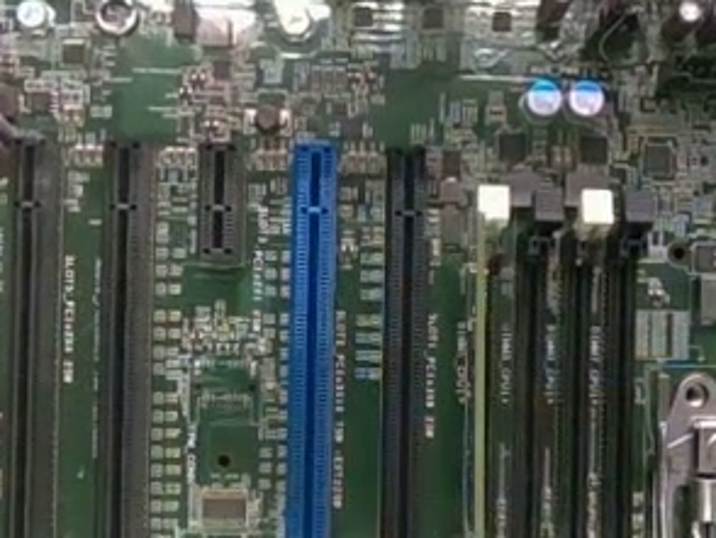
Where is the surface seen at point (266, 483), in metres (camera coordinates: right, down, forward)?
(-0.020, 0.048, 0.214)

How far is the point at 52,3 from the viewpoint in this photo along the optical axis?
0.746ft

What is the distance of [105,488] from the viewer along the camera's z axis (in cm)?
20.9

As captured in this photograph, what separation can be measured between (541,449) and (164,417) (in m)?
0.09

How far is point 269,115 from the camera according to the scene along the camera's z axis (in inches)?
8.75

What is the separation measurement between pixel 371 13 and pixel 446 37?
0.71 inches

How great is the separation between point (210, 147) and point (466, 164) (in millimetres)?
57

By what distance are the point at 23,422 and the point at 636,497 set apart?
138mm

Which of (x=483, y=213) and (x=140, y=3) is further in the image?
(x=140, y=3)

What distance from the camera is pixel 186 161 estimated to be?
8.76 inches

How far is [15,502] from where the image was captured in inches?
8.36

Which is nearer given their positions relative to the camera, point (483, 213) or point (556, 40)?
point (483, 213)

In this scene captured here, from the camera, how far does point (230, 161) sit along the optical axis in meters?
0.21

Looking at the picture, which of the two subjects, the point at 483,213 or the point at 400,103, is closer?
the point at 483,213

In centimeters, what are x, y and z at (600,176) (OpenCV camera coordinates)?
(5.5, -2.1, 21.6)

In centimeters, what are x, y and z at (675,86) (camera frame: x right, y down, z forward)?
(7.3, -4.2, 21.9)

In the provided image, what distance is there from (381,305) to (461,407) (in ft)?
0.10

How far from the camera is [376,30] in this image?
0.23 meters

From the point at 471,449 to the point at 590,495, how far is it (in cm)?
2.9

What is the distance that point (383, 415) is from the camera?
0.21 meters

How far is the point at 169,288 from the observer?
219mm
